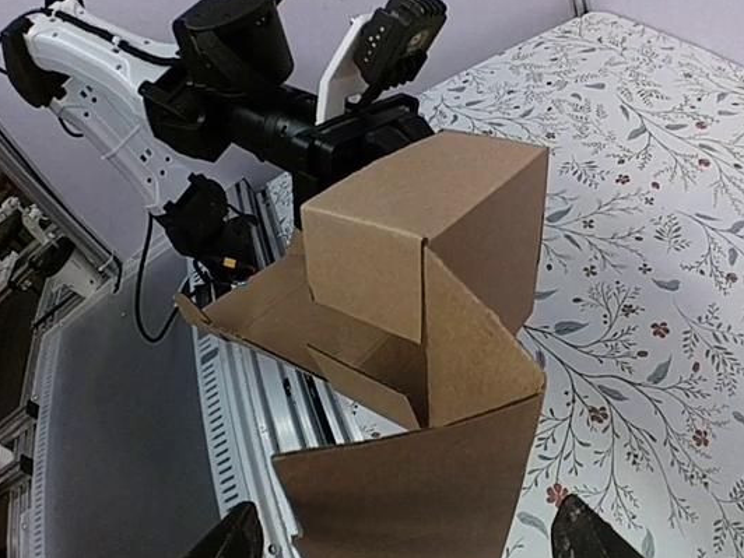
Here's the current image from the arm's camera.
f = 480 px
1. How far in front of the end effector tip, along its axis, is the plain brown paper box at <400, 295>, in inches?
about 3.2 in
